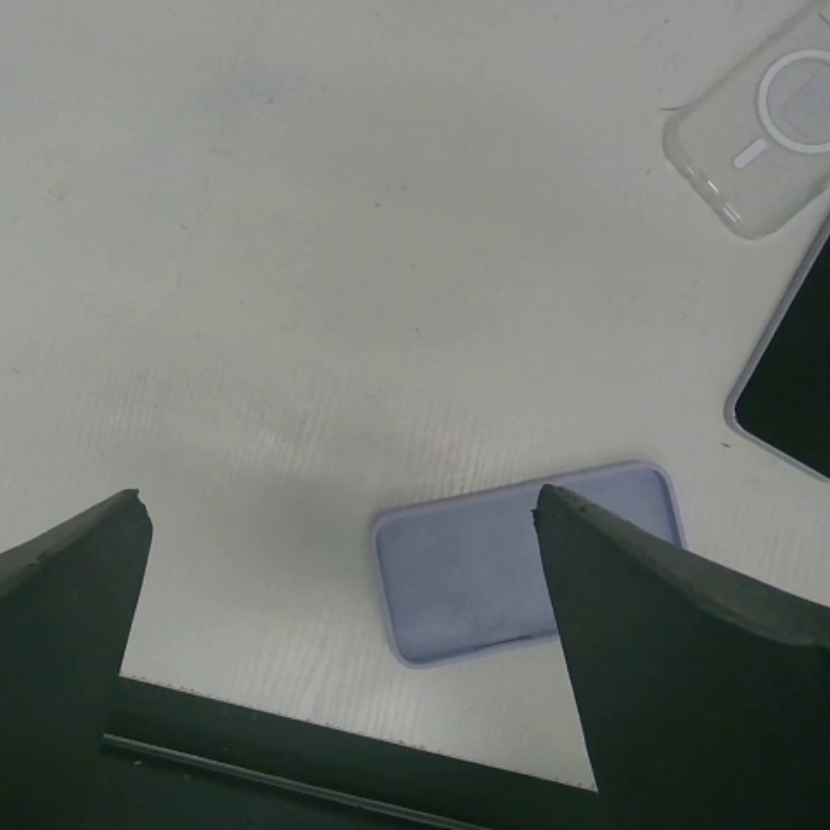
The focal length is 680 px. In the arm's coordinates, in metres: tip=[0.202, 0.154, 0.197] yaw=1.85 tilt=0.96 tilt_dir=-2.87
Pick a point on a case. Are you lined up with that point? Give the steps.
Case: pixel (801, 111)
Spot straight below the gripper: (346, 489)
Error right in the picture ≈ 0.236 m
Error up in the picture ≈ 0.192 m
Picture right, in the arm's axes = (cos(yaw), sin(yaw)) = (cos(1.85), sin(1.85)) = (-0.276, 0.961)
Picture up, in the arm's axes = (-sin(yaw), cos(yaw)) = (-0.961, -0.276)
Move = error right * picture right + error up * picture up = 0.236 * (-0.276, 0.961) + 0.192 * (-0.961, -0.276) = (-0.250, 0.174) m
Goal = tip + move = (0.202, 0.154) + (-0.250, 0.174) = (-0.048, 0.328) m
Length of the move = sqrt((-0.250)^2 + 0.174^2) = 0.305 m
Lined up (within 0.02 m)? 0.305 >= 0.02, so no
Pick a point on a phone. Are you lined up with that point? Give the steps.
Phone: pixel (817, 396)
Spot straight below the gripper: (346, 489)
Error right in the picture ≈ 0.234 m
Error up in the picture ≈ 0.044 m
Picture right, in the arm's axes = (cos(yaw), sin(yaw)) = (cos(1.85), sin(1.85)) = (-0.276, 0.961)
Picture up, in the arm's axes = (-sin(yaw), cos(yaw)) = (-0.961, -0.276)
Move = error right * picture right + error up * picture up = 0.234 * (-0.276, 0.961) + 0.044 * (-0.961, -0.276) = (-0.107, 0.213) m
Goal = tip + move = (0.202, 0.154) + (-0.107, 0.213) = (0.095, 0.367) m
Length of the move = sqrt((-0.107)^2 + 0.213^2) = 0.238 m
Lined up (within 0.02 m)? 0.238 >= 0.02, so no
